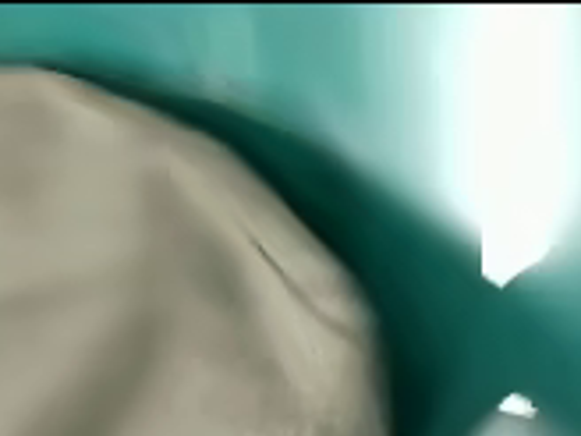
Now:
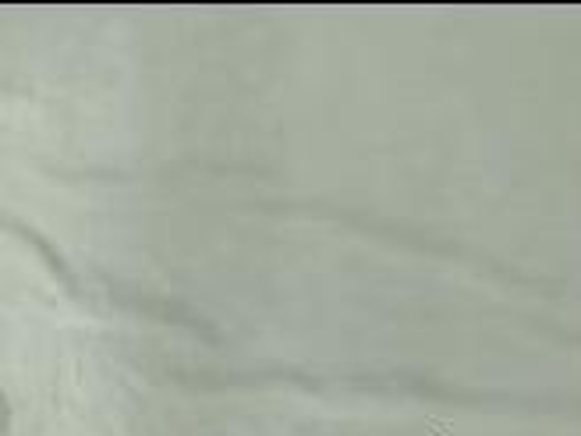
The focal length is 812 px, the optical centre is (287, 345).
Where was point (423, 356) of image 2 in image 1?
out of view
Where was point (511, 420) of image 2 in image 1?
out of view
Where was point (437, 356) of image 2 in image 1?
out of view
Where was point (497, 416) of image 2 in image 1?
out of view
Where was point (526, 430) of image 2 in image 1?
out of view
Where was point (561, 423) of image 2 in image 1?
out of view
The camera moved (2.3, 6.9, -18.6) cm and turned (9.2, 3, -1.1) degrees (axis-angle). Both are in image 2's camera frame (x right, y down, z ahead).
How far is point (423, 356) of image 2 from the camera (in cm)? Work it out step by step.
Match in image 1: out of view, so can't triangulate
Depth ≈ 34.8 cm
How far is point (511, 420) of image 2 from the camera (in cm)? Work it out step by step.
Match in image 1: out of view, so can't triangulate
Depth ≈ 33.3 cm
